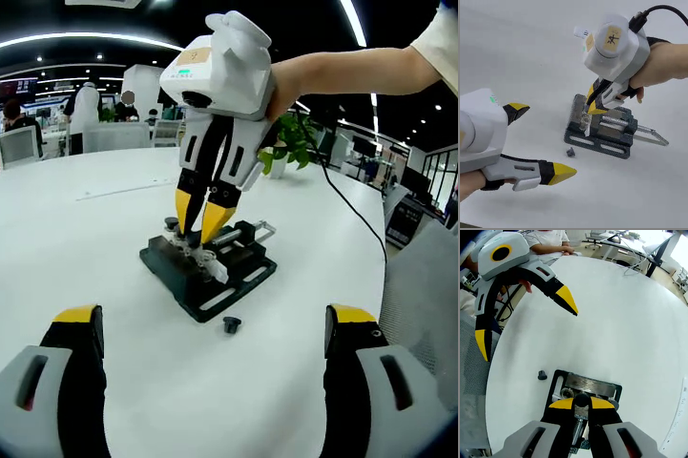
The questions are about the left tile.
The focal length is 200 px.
> How far does the camera sit from the point at column 294, row 286?
[A] 20.6 inches
[B] 10.3 inches
[B] 10.3 inches
> The dark vise seen at column 205, row 282 is it farther from camera than the point at column 167, row 177?
[A] No
[B] Yes
[A] No
> How far away from the viewer does the point at column 195, row 330 sit?
[A] 4.8 inches
[B] 7.1 inches
[B] 7.1 inches
> How far from the dark vise seen at column 205, row 282 is the point at column 158, row 331?
[A] 5.3 inches
[B] 9.8 inches
[C] 2.9 inches
[C] 2.9 inches
> distance the point at column 195, row 330 and the point at column 312, row 328
[A] 2.4 inches
[B] 5.3 inches
[B] 5.3 inches
> Could you figure out which of the point at column 312, row 328 and the point at column 236, row 256 is farther away?
[A] the point at column 312, row 328
[B] the point at column 236, row 256
[B] the point at column 236, row 256
